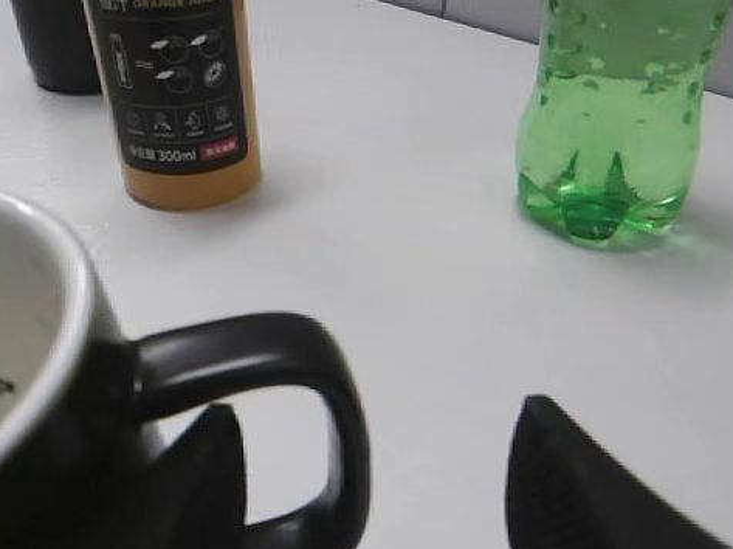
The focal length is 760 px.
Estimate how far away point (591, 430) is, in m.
0.194
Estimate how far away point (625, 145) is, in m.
0.242
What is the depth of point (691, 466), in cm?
18.4
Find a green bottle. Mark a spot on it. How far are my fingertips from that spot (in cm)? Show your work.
Where the fingertips would meet: at (378, 464), depth ~ 12.1 cm
Green bottle: at (608, 151), depth ~ 24.4 cm
Forward = object depth - fingertip depth = 24.4 - 12.1 = 12.3 cm
Right of the fingertips ~ 7.2 cm
Down from the fingertips ~ -7.5 cm
Distance = sqrt(forward**2 + right**2 + down**2) = sqrt(12.3**2 + 7.2**2 + (-7.5)**2) = 16.1 cm
